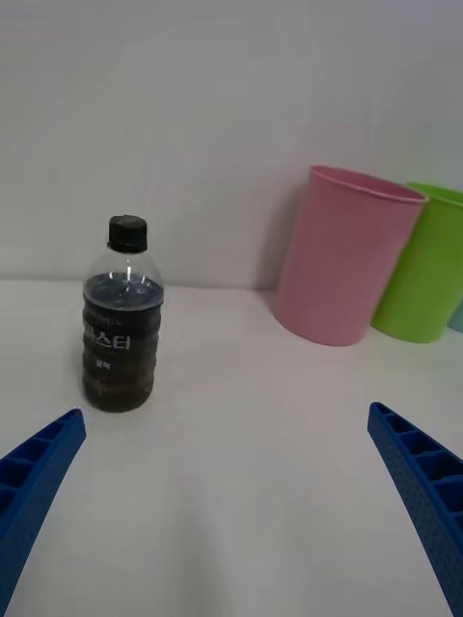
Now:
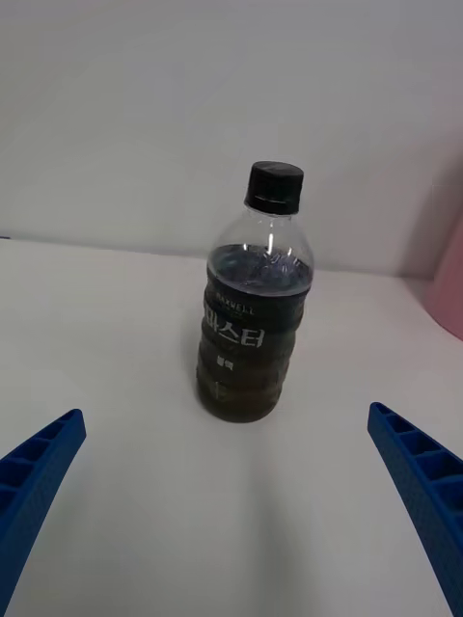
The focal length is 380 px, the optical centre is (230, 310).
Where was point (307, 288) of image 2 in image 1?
[160, 303]
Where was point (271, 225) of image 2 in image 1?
[128, 260]
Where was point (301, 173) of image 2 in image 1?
[144, 223]
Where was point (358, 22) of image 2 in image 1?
[197, 99]
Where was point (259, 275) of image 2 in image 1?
[122, 296]
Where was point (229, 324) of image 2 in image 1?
[102, 333]
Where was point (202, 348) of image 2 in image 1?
[84, 356]
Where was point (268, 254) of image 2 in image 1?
[127, 281]
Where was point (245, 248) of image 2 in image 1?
[111, 276]
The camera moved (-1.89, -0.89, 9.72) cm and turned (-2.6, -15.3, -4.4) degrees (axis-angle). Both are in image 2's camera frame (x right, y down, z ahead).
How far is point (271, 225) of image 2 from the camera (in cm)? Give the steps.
Same point in image 1: (128, 260)
Lens distortion: small
Without the rotation = (128, 260) rotated by (2.6, 15.3, 4.4) degrees = (236, 241)
Shift in x = 236 − 271 = -35 px
Pixels from centre = 236 − 230 = 6 px
Depth = (focal length × move right − pixels from centre × move ahead) / shift = (380 × (-1.89) − 6 × 9.72) / (-35) = (-718.2 − 58.32) / (-35) = -776.52 / (-35) = 22.2 cm
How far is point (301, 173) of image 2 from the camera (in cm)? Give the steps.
Same point in image 1: (144, 223)
Lens distortion: small
Without the rotation = (144, 223) rotated by (2.6, 15.3, 4.4) degrees = (254, 204)
Shift in x = 254 − 301 = -47 px
Pixels from centre = 254 − 230 = 24 px
Depth = (focal length × move right − pixels from centre × move ahead) / shift = (380 × (-1.89) − 24 × 9.72) / (-47) = (-718.2 − 233.28) / (-47) = -951.48 / (-47) = 20.2 cm
